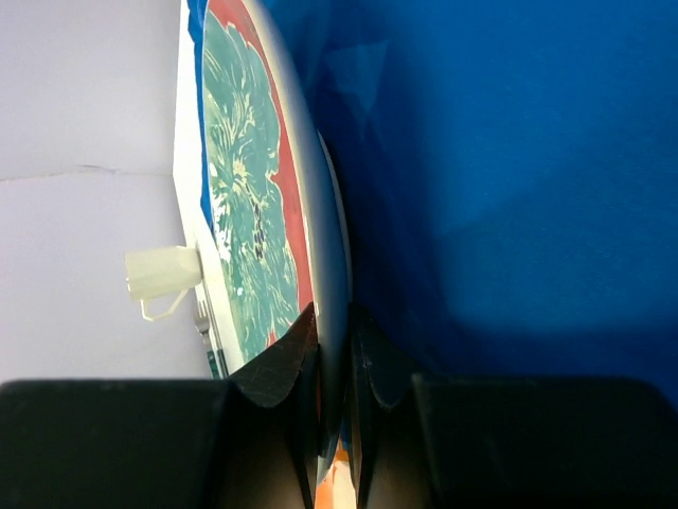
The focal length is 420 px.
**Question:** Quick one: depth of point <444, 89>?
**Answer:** 10.1 centimetres

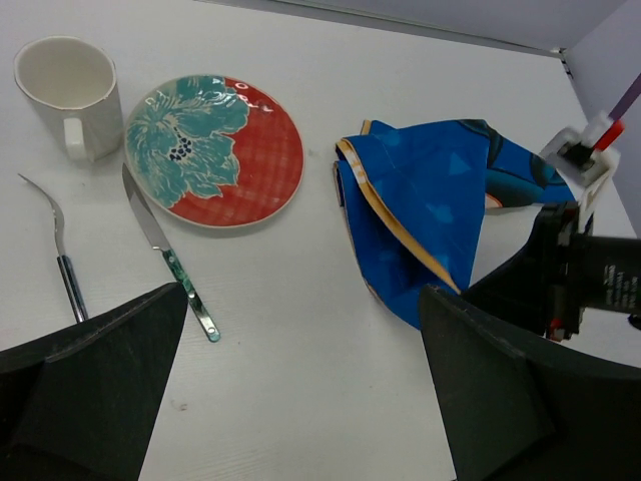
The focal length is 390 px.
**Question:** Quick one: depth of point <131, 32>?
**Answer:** 51.9 centimetres

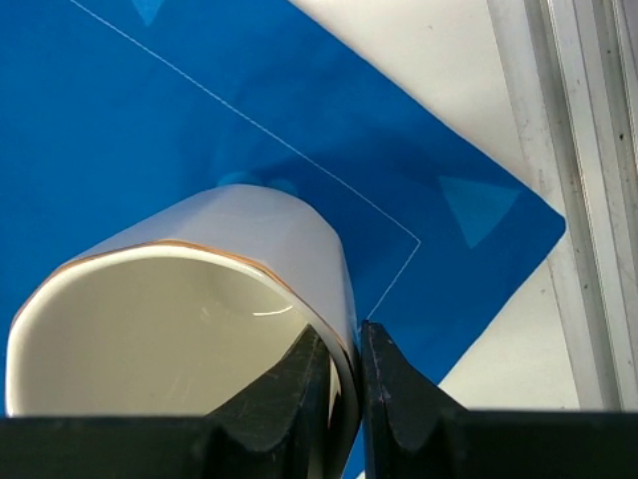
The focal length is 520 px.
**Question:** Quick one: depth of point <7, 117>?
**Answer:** 21.1 centimetres

